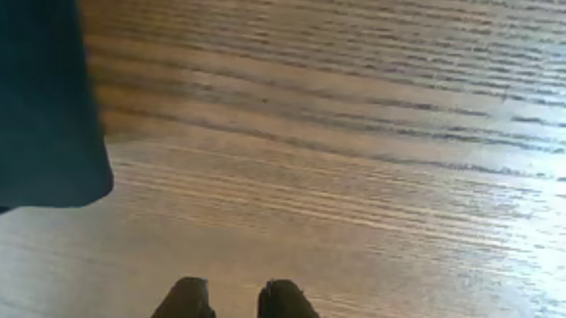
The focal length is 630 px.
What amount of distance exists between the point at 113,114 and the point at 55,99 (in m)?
0.021

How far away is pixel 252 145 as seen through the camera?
203 millimetres

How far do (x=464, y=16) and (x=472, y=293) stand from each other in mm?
103

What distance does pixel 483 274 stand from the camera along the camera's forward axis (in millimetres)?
218

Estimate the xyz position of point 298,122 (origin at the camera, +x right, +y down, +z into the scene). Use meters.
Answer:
(0.004, -0.012, 0.194)

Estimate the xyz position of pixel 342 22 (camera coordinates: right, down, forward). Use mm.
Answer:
(16, -38, 172)

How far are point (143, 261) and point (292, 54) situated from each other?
11.1 centimetres

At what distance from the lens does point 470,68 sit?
0.174 meters

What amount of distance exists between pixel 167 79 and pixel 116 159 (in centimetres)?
4.1

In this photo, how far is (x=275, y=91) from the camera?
0.621 feet

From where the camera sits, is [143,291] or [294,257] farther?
[143,291]

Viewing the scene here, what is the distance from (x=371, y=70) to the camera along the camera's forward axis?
179 mm

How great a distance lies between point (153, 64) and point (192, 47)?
15 mm

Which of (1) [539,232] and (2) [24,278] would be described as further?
(2) [24,278]

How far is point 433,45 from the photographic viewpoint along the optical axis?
0.172m

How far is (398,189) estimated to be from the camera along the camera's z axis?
0.203 m

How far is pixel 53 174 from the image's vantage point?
0.210 m

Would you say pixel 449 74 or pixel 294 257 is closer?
pixel 449 74

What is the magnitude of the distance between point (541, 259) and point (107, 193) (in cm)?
14.4

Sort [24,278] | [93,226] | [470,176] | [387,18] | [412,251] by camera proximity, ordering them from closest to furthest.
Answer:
[387,18]
[470,176]
[412,251]
[93,226]
[24,278]

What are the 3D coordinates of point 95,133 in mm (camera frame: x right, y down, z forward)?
(-61, -8, 201)

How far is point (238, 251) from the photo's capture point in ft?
0.763

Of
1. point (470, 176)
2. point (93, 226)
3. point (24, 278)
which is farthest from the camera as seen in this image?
point (24, 278)
